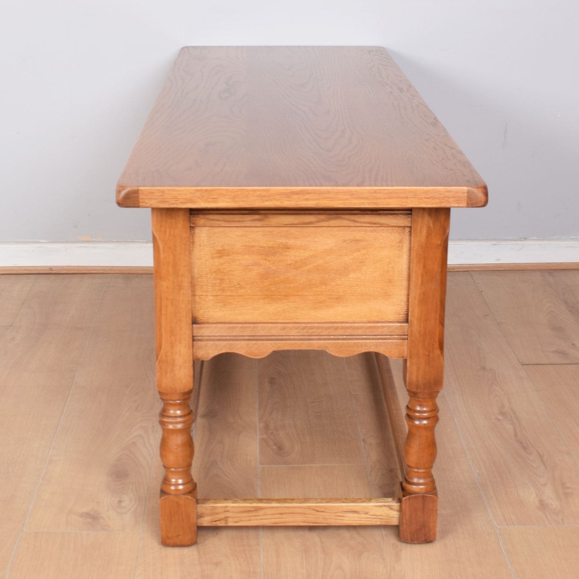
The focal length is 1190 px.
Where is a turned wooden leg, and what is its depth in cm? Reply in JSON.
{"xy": [175, 373], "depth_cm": 167.4}
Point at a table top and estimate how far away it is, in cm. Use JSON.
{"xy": [293, 136], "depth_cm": 179.7}
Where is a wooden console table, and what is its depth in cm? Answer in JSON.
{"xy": [297, 248], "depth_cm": 162.6}
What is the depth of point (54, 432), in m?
2.03
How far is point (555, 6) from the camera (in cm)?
250.3
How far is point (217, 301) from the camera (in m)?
1.65
